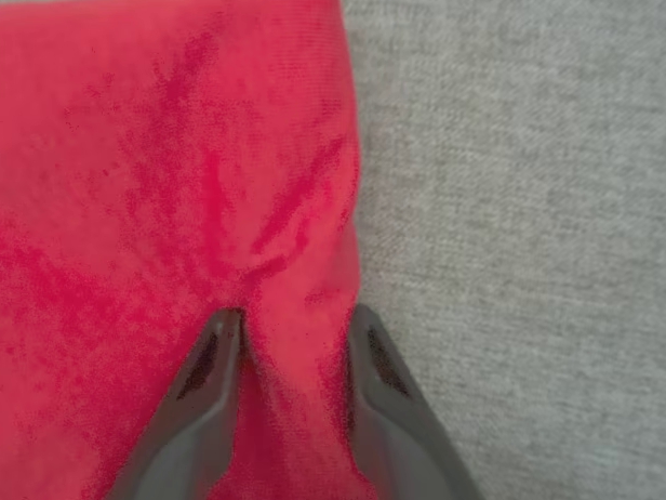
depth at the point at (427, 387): 104 millimeters
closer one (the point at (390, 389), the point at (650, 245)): The point at (390, 389)
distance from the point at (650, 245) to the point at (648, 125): 23 millimeters
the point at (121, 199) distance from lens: 99 millimeters
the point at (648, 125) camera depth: 110 millimeters
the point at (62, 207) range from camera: 96 millimeters
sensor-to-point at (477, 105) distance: 110 millimeters
